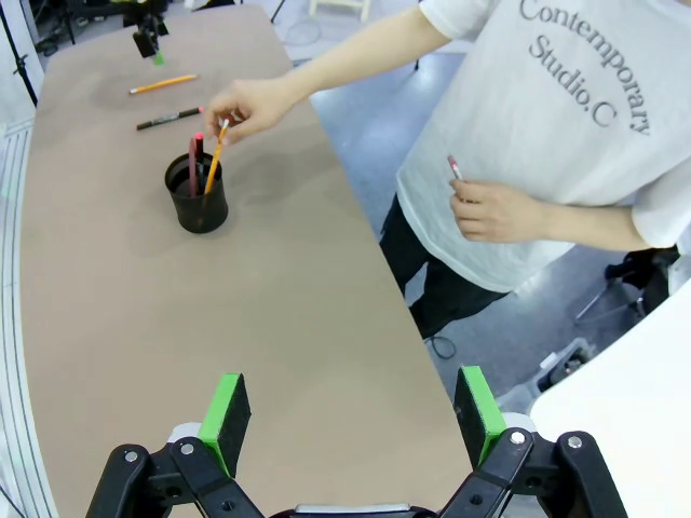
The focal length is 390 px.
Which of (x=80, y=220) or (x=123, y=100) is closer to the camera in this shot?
(x=80, y=220)

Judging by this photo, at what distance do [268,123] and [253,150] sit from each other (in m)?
0.149

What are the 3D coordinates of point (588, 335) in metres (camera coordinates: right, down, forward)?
(1.227, 0.343, 1.697)

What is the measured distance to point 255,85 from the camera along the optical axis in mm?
505

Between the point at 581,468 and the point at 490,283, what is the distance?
2.262ft

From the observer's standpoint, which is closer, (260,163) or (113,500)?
(113,500)

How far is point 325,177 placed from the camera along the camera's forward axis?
660mm

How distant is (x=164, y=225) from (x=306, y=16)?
2.512 meters

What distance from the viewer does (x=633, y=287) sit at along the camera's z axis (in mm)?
1873

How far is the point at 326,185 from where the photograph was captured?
0.655 metres

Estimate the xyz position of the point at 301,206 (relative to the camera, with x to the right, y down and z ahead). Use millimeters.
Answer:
(-72, -98, 628)

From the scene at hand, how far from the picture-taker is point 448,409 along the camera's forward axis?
20.66 inches

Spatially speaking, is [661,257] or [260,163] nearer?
[260,163]

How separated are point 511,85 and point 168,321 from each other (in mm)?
568

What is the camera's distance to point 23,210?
1.758 feet

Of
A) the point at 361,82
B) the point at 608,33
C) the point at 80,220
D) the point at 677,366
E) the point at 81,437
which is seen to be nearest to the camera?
the point at 608,33

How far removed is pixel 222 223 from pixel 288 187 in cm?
12.7

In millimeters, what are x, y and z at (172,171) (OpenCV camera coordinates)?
(-249, -138, 512)

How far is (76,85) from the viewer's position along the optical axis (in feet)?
2.203

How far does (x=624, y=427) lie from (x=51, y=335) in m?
0.986

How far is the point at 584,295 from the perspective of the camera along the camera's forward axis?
5.884 feet

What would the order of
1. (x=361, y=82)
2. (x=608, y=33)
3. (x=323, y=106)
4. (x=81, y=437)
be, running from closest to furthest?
(x=608, y=33)
(x=81, y=437)
(x=323, y=106)
(x=361, y=82)

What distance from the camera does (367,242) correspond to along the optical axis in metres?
0.620
